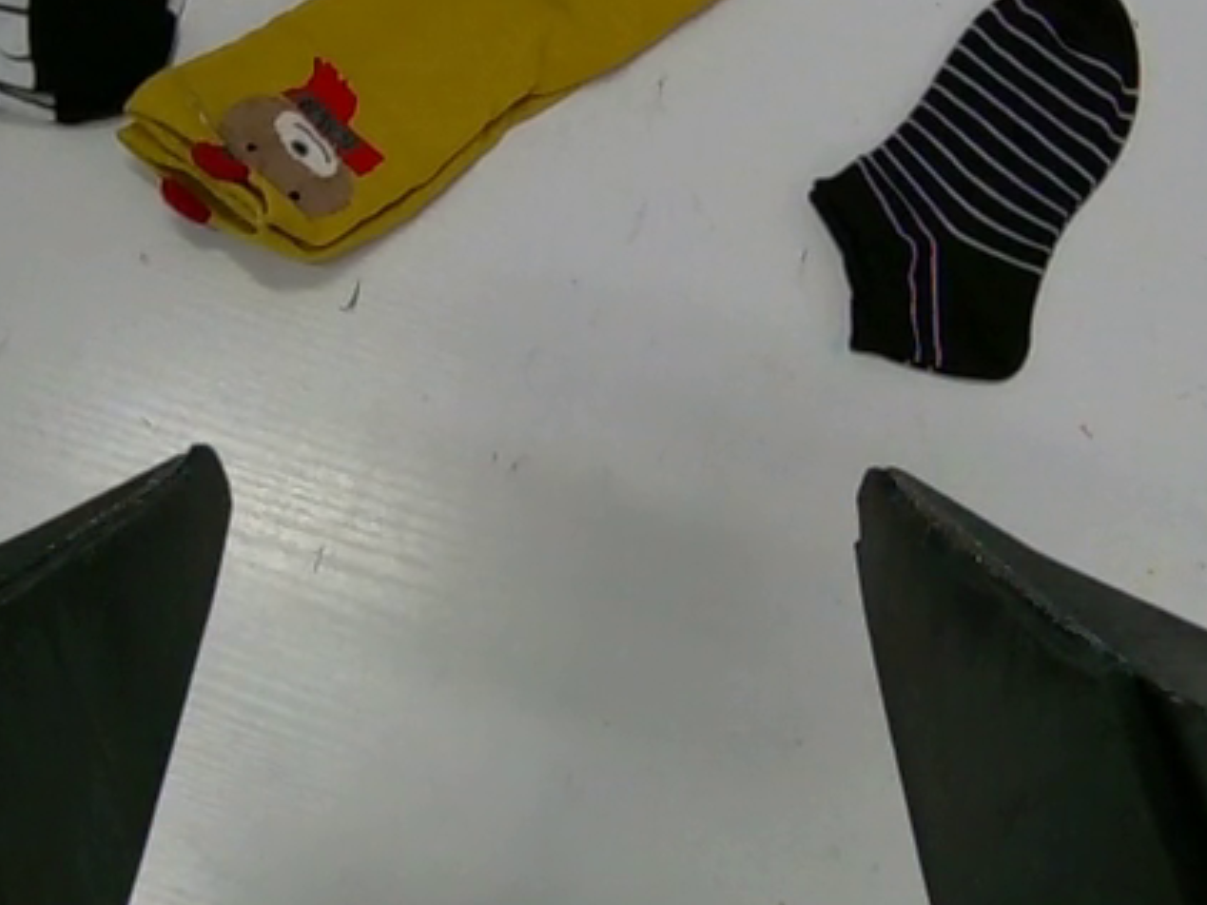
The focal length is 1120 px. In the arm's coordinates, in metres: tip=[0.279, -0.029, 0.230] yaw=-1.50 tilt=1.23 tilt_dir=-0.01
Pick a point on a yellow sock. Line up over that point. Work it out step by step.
Yellow sock: at (306, 135)
Where the gripper would land: (407, 638)
Offset right in the image ≈ -0.046 m
Offset up in the image ≈ 0.166 m
Image right, in the arm's axes = (cos(yaw), sin(yaw)) = (cos(-1.50), sin(-1.50)) = (0.071, -0.997)
Image up, in the arm's axes = (-sin(yaw), cos(yaw)) = (0.997, 0.071)
Move = offset right * image right + offset up * image up = -0.046 * (0.071, -0.997) + 0.166 * (0.997, 0.071) = (0.162, 0.058) m
Target = tip + move = (0.279, -0.029) + (0.162, 0.058) = (0.441, 0.029) m
Distance to move = sqrt(0.162^2 + 0.058^2) = 0.172 m
Already lined up (within 0.02 m)? 0.172 >= 0.02, so no
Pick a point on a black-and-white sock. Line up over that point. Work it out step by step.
Black-and-white sock: at (945, 221)
Where the gripper would land: (407, 638)
Offset right in the image ≈ 0.196 m
Offset up in the image ≈ 0.163 m
Image right, in the arm's axes = (cos(yaw), sin(yaw)) = (cos(-1.50), sin(-1.50)) = (0.071, -0.997)
Image up, in the arm's axes = (-sin(yaw), cos(yaw)) = (0.997, 0.071)
Move = offset right * image right + offset up * image up = 0.196 * (0.071, -0.997) + 0.163 * (0.997, 0.071) = (0.176, -0.184) m
Target = tip + move = (0.279, -0.029) + (0.176, -0.184) = (0.455, -0.213) m
Distance to move = sqrt(0.176^2 + (-0.184)^2) = 0.255 m
Already lined up (within 0.02 m)? 0.255 >= 0.02, so no
